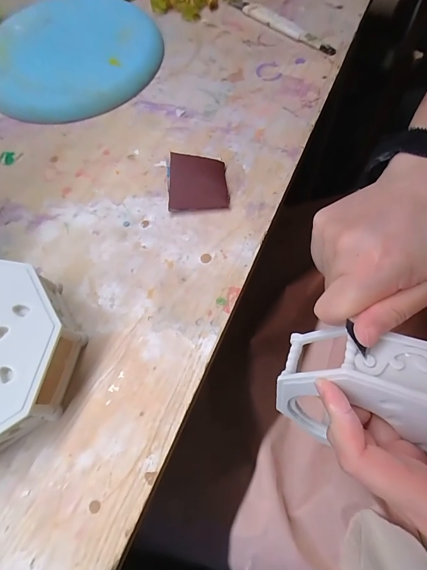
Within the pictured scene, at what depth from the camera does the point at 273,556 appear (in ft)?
0.917

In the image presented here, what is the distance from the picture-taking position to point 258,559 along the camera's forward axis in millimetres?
284

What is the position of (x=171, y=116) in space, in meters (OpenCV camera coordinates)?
(-0.038, -0.158, 0.299)

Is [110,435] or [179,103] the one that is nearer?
[110,435]

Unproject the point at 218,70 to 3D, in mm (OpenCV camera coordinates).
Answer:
(5, -217, 319)

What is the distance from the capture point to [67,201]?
273 millimetres

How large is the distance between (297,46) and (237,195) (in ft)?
0.652

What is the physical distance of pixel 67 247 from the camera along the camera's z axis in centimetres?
25.6

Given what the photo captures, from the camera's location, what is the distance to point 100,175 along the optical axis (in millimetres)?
278

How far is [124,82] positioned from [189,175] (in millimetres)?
135

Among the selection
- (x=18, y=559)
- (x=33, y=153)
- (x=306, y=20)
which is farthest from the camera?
(x=306, y=20)

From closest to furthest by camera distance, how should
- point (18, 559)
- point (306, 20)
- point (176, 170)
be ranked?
point (18, 559) < point (176, 170) < point (306, 20)

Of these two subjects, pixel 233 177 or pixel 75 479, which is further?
pixel 233 177

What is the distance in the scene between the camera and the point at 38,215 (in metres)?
0.270

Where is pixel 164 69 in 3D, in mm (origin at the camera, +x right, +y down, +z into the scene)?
(-48, -217, 320)

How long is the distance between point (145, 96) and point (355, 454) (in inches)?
13.20

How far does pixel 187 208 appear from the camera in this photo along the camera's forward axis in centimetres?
25.4

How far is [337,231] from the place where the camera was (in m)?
0.182

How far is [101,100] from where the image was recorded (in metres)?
0.304

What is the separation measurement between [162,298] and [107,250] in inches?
2.36

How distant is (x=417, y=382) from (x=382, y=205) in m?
0.096

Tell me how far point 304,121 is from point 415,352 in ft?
0.720

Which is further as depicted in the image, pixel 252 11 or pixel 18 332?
pixel 252 11
